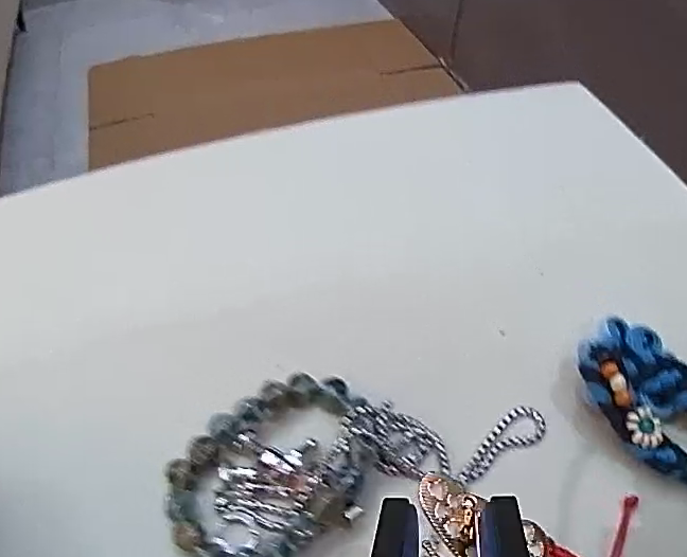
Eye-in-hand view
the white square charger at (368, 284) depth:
Not in frame
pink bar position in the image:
No pink bar visible
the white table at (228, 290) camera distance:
23.9 cm
